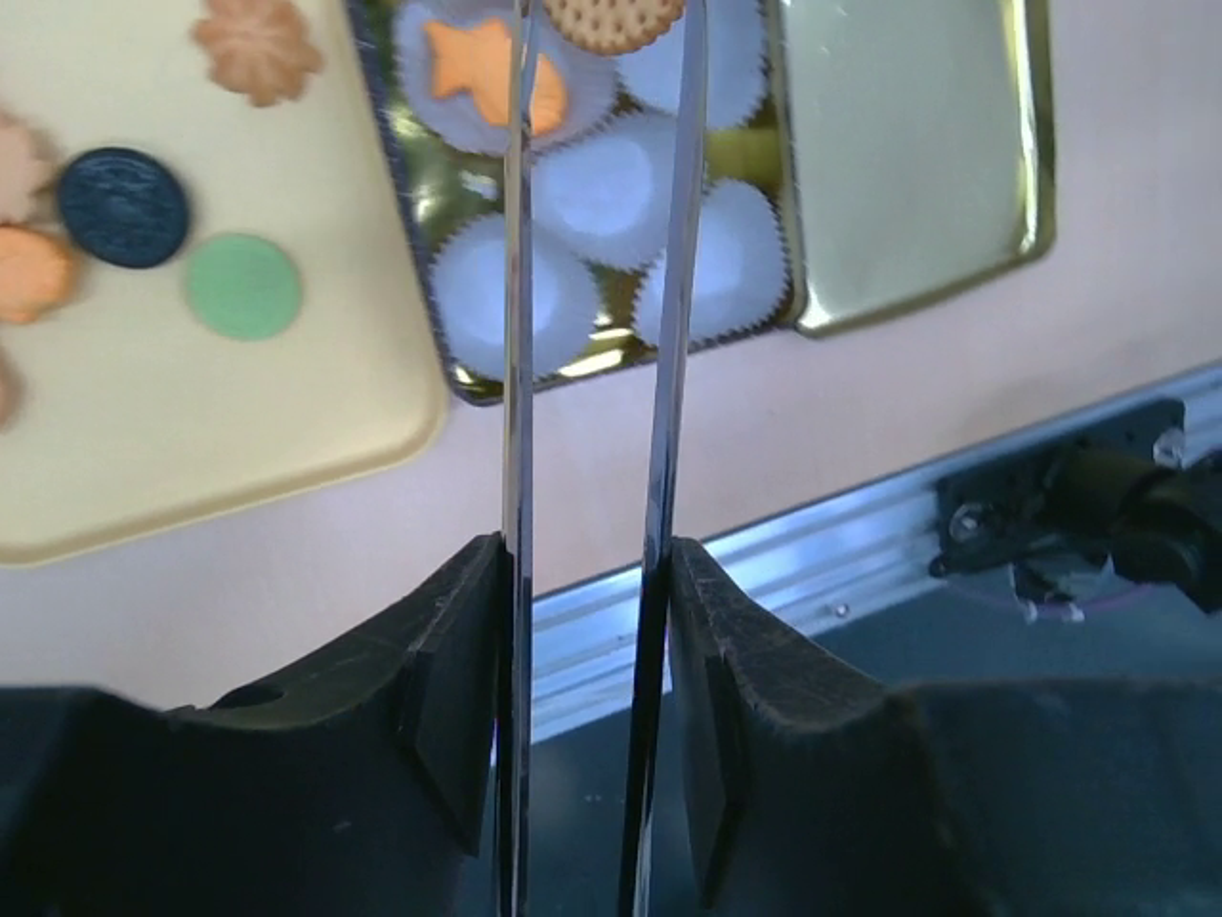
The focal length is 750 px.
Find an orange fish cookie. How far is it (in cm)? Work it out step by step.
Pixel: (35, 262)
Endpoints: (38, 234), (38, 316)
Size in the image = 316 - 234 = 82 px
Actual size ≈ 3.1 cm
Depth = focal length · actual size / size in the image = 750 · 3.1 / 82 = 28.4 cm
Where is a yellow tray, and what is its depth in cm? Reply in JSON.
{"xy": [155, 421], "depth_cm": 32.4}
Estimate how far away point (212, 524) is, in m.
0.347
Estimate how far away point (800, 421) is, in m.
0.429
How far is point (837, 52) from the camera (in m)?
0.369
